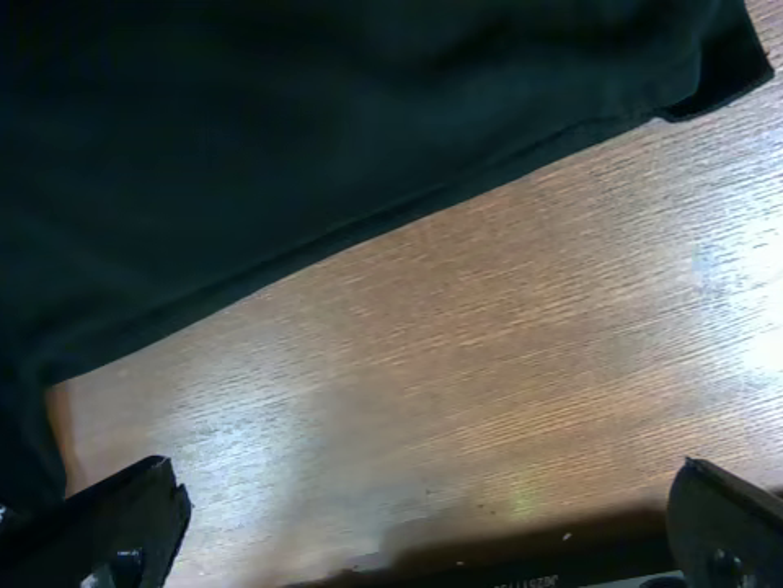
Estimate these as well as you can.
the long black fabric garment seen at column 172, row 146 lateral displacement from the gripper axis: 10.9 cm left
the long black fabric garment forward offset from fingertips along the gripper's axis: 15.8 cm
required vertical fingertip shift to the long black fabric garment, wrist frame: 3.4 cm up
